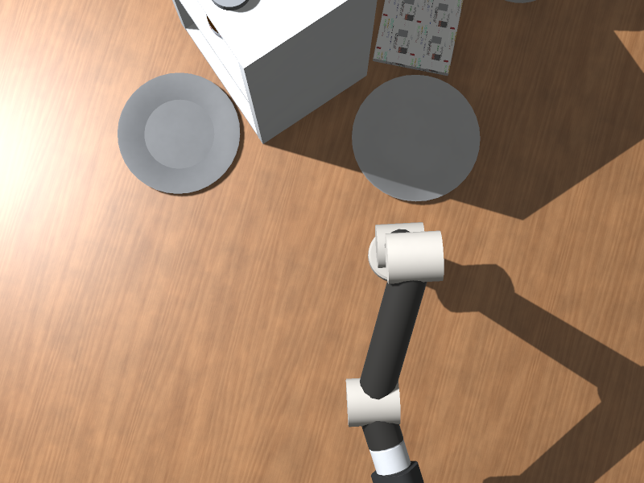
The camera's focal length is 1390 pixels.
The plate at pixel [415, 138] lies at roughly 8.3ft from the camera.
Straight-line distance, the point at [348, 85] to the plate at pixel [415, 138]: 0.5ft.
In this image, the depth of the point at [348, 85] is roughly 8.3ft.
